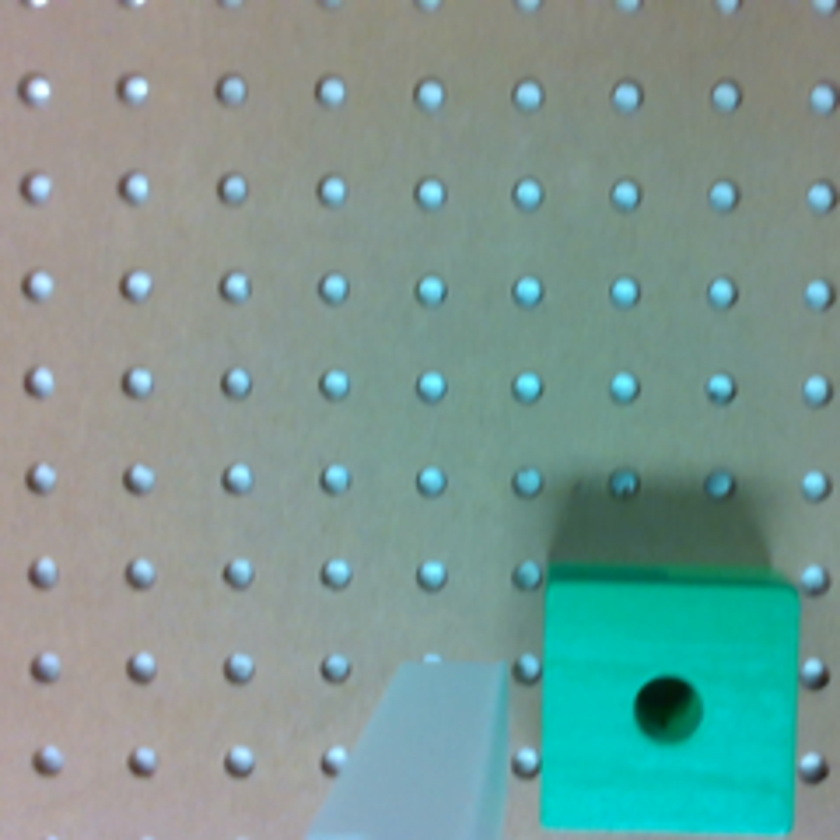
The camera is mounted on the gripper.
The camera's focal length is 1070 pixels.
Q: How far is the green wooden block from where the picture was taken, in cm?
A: 27.7
